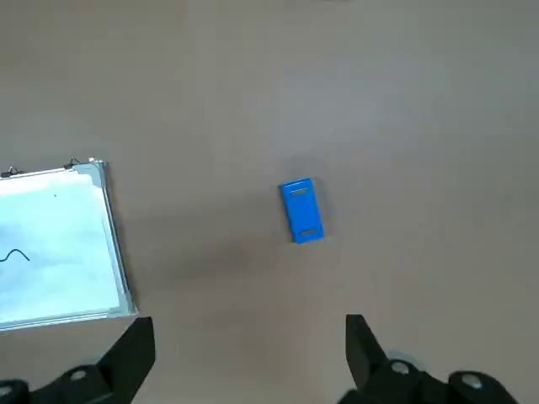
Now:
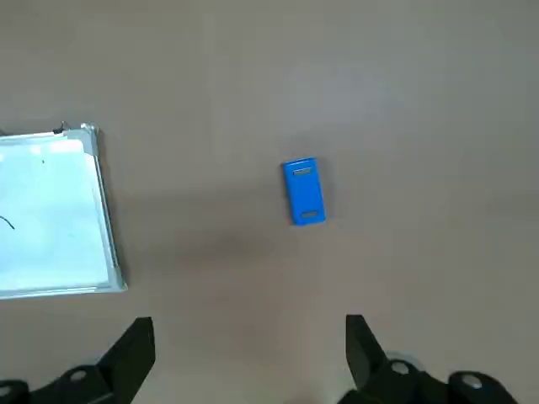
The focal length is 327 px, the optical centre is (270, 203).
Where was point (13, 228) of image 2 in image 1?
[28, 259]
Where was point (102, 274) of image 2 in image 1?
[113, 300]
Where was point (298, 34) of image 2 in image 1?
[287, 64]
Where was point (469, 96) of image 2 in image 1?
[452, 112]
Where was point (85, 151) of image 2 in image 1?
[94, 184]
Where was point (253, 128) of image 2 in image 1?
[251, 153]
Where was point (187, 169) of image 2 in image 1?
[190, 195]
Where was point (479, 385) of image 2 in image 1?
on the gripper
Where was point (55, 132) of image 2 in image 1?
[65, 168]
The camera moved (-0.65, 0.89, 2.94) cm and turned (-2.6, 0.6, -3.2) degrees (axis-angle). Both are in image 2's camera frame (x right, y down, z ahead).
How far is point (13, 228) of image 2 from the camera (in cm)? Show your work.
Match in image 1: (28, 259)
Lens distortion: small
With the camera's turn undone = (28, 259) rotated by (2.6, -0.6, 3.2) degrees = (22, 231)
Disparity in x = 22 - 13 = 9 px, too small to triangulate
Depth ≈ 58.6 cm
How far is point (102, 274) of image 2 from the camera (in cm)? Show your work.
Match in image 1: (113, 300)
Lens distortion: small
With the camera's turn undone = (113, 300) rotated by (2.6, -0.6, 3.2) degrees = (106, 276)
Disparity in x = 106 - 102 = 4 px, too small to triangulate
Depth ≈ 59.9 cm
